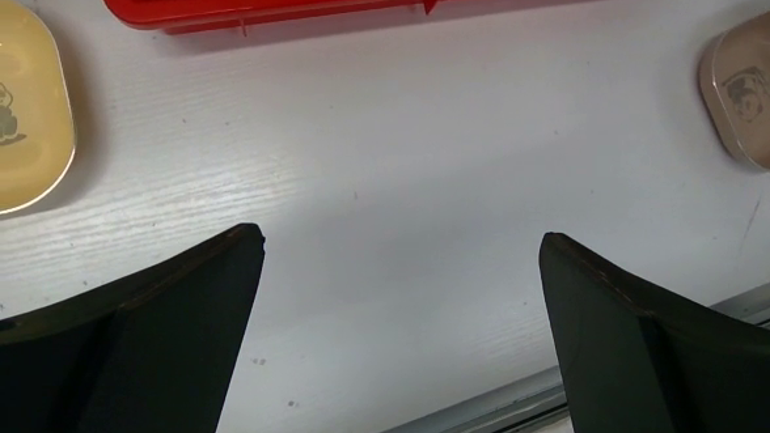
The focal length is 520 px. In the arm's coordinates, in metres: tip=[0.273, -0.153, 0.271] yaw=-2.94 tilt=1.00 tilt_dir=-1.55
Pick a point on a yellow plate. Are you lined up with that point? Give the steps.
Yellow plate: at (36, 118)
Going straight down, the gripper lands at: (322, 233)
Offset right in the picture ≈ -0.196 m
Offset up in the picture ≈ 0.077 m
Picture right, in the arm's axes = (cos(yaw), sin(yaw)) = (cos(-2.94), sin(-2.94)) = (-0.980, -0.200)
Picture up, in the arm's axes = (-sin(yaw), cos(yaw)) = (0.200, -0.980)
Move = offset right × picture right + offset up × picture up = -0.196 × (-0.980, -0.200) + 0.077 × (0.200, -0.980) = (0.207, -0.036) m
New position = tip + move = (0.273, -0.153) + (0.207, -0.036) = (0.480, -0.189) m
Distance to move = √(0.207² + (-0.036)²) = 0.210 m
Lined up (within 0.02 m)? 0.210 ≥ 0.02, so no
